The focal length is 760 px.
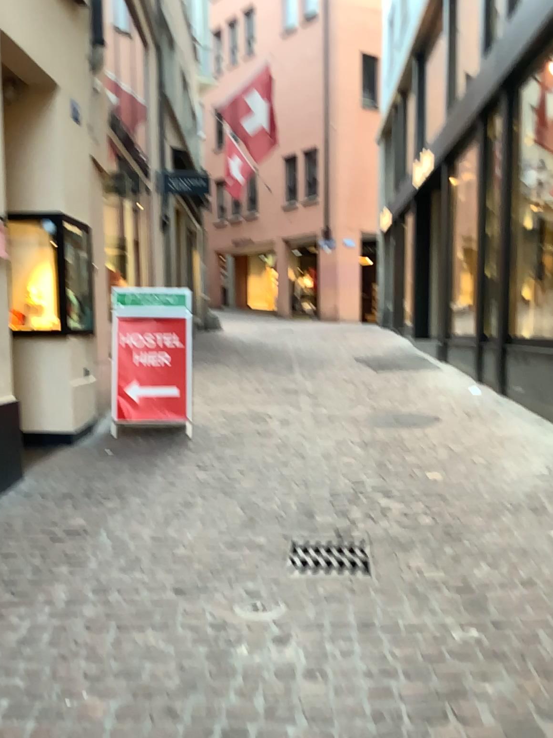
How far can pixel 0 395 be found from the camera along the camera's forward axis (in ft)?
14.9

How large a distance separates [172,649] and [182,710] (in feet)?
1.19

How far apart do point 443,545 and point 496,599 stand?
61 cm

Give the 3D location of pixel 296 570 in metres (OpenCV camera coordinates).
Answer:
(0.09, 0.85, 3.17)

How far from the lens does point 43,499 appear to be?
4.13m

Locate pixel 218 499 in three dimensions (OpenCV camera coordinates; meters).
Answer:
(-0.32, 0.72, 4.18)

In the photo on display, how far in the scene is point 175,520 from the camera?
3807 mm

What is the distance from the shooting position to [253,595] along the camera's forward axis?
291 cm

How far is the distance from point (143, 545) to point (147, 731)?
1.45 meters

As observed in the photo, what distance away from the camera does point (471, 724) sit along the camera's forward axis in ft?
6.68

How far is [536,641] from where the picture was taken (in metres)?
2.46

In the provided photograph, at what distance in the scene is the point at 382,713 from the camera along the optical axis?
2110mm

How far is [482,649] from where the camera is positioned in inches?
95.9

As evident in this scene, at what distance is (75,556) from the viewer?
331cm

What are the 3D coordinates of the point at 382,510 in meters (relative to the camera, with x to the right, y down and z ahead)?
(0.56, 0.75, 3.98)
